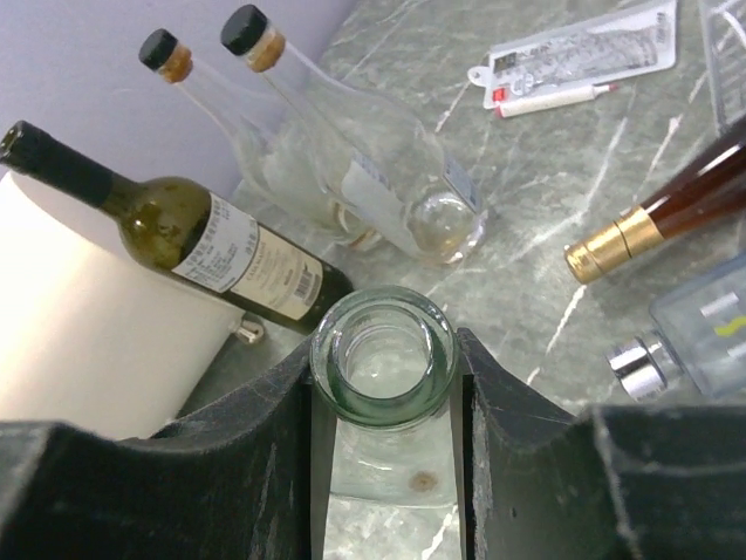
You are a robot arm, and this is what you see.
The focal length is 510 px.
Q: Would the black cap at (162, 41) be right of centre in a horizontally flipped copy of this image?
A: yes
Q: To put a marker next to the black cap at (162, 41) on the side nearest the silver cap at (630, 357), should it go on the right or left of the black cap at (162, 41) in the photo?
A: right
